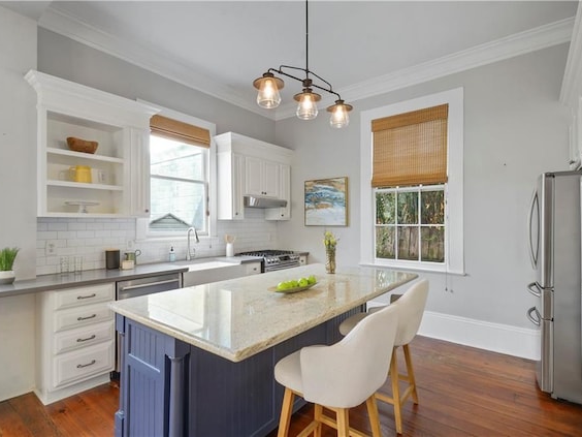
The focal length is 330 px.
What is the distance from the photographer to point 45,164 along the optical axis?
2606 millimetres

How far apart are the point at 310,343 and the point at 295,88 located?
345 centimetres

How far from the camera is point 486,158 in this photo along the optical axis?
3572mm

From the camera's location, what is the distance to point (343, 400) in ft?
4.62

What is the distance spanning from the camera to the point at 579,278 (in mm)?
2453

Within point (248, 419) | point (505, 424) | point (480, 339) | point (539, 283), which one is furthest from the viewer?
point (480, 339)

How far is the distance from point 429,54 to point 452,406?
3417 millimetres

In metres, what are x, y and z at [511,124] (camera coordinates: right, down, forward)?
(2.27, -0.97, 3.44)

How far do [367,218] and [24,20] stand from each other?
396 cm

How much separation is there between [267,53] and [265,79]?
1793 millimetres

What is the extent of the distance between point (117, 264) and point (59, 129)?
4.35ft

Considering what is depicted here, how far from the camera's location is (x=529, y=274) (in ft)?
11.0

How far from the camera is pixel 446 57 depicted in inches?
146

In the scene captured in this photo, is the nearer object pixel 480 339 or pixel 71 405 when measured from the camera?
pixel 71 405

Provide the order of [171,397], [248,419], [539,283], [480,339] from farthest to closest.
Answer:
[480,339] > [539,283] > [248,419] > [171,397]

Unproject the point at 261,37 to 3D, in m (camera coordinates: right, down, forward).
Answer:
(-0.30, -1.80, 3.27)

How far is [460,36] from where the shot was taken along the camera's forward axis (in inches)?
131

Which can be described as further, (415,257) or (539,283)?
(415,257)

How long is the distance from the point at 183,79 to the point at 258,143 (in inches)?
48.7

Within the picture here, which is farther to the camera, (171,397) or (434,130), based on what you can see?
(434,130)

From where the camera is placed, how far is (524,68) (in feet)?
11.1

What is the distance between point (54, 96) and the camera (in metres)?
2.60

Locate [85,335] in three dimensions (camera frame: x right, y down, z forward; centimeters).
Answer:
(-161, 91, 252)
